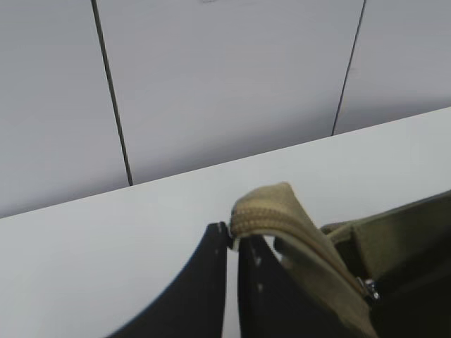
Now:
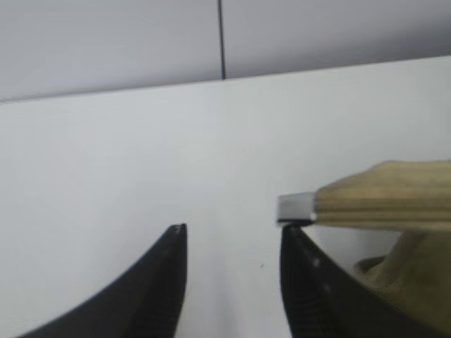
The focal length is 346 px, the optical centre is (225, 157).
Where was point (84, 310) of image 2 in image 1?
on the gripper
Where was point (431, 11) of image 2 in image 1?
[293, 117]
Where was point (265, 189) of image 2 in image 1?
hidden
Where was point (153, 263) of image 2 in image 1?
on the gripper
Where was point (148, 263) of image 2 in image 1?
on the gripper
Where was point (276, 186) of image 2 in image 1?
hidden
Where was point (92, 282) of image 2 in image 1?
out of view
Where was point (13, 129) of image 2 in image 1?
out of view
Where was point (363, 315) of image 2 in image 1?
on the gripper
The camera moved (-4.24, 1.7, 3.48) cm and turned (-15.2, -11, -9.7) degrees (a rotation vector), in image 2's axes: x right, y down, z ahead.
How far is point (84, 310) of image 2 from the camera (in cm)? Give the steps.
Match in image 1: it moves with the camera, so can't triangulate
Estimated depth ≈ 7.0 cm
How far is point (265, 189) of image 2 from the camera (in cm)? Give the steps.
Match in image 1: hidden, so can't triangulate
Estimated depth ≈ 34.0 cm
